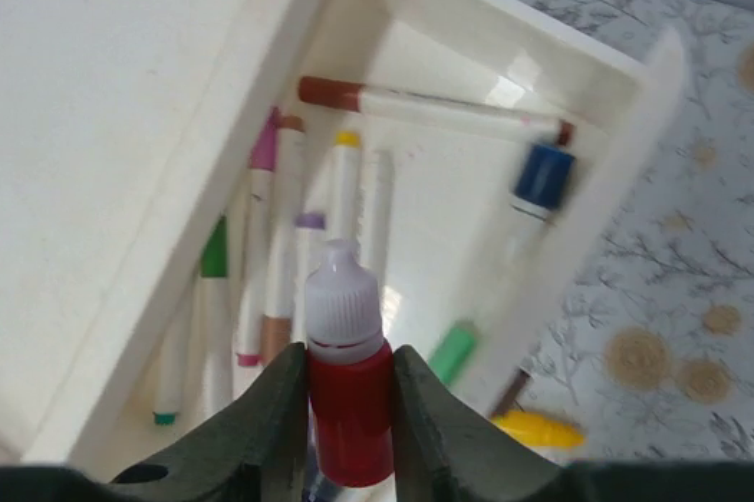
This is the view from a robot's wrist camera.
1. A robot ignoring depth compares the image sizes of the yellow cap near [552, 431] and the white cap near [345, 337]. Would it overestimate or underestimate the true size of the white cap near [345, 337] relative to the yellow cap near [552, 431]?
Overestimate
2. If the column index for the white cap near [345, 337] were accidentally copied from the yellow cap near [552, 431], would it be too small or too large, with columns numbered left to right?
Too large
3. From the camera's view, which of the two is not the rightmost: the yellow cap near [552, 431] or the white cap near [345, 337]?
The white cap
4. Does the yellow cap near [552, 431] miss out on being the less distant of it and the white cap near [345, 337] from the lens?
Yes
